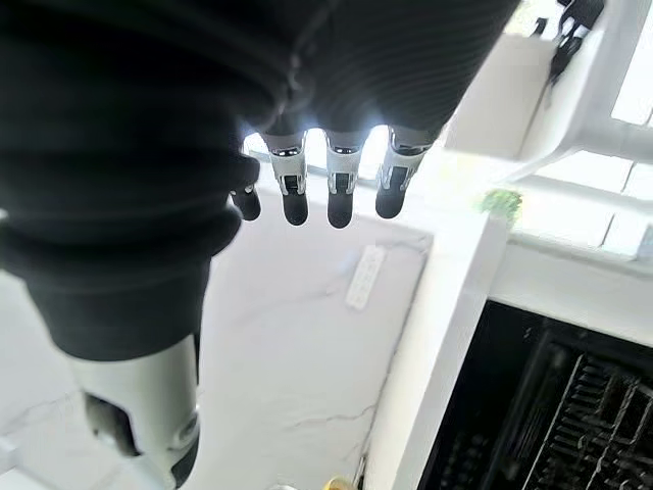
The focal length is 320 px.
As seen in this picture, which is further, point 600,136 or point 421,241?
point 421,241

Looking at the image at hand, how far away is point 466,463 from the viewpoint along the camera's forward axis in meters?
0.58

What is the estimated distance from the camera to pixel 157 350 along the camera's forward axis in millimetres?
66

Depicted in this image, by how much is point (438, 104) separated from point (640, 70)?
1.845 feet

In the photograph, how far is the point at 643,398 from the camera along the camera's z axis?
49.0 cm

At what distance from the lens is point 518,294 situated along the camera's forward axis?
52.7 cm

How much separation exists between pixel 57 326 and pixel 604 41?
0.66 metres

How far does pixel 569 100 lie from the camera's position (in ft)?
1.61

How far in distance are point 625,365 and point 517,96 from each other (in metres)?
0.49

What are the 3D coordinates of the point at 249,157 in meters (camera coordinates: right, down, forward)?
(-0.014, -0.025, 0.075)

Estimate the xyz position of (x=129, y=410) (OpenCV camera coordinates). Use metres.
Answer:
(-0.037, 0.030, 0.066)

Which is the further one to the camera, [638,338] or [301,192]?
[638,338]

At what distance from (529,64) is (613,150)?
23.0 centimetres

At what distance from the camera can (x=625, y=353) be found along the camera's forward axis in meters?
0.50

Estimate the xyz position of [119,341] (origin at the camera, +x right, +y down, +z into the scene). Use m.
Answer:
(-0.037, 0.015, 0.063)

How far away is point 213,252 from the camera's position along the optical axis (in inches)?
2.75

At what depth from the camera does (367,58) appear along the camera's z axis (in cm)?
7.3

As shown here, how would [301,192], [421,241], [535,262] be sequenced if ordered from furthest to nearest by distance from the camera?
1. [421,241]
2. [535,262]
3. [301,192]

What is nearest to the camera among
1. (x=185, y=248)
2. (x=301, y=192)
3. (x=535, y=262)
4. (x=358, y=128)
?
(x=185, y=248)

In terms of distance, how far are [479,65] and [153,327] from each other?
94mm

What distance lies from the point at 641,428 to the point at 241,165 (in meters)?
0.74

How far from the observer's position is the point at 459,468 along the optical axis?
0.58m

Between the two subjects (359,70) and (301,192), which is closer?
(359,70)
